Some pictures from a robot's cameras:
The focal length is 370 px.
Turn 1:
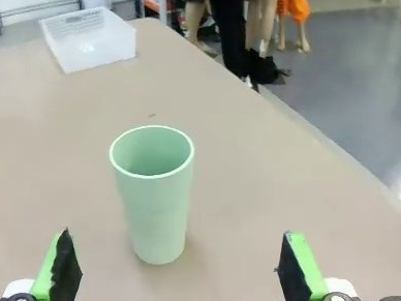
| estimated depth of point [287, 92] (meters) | 2.479 |
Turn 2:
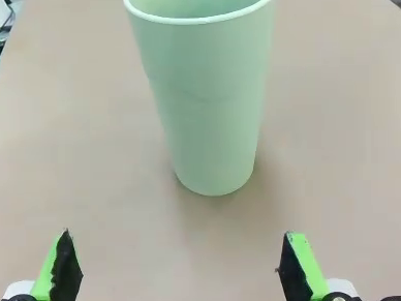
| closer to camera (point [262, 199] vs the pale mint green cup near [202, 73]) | pale mint green cup near [202, 73] |
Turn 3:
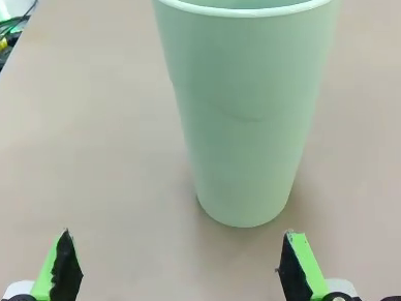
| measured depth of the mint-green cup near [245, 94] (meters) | 0.152 |
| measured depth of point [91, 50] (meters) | 0.417 |
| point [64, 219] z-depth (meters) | 0.260 |
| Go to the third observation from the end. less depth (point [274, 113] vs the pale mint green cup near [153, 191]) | pale mint green cup near [153, 191] |
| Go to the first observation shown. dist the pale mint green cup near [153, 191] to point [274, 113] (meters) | 0.437 |
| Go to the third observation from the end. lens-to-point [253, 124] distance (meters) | 0.705 |
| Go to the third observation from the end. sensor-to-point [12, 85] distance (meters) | 0.824 |
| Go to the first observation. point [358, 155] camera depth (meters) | 1.961 |
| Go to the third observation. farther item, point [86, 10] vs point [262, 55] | point [86, 10] |
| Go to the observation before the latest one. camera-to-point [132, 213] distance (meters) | 0.290 |
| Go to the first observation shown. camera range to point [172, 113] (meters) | 0.732 |
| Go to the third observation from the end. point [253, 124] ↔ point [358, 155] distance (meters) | 1.479 |
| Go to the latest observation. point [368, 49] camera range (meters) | 0.385 |
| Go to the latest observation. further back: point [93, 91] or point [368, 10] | point [368, 10] |
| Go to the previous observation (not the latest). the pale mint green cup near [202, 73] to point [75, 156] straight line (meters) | 0.189 |
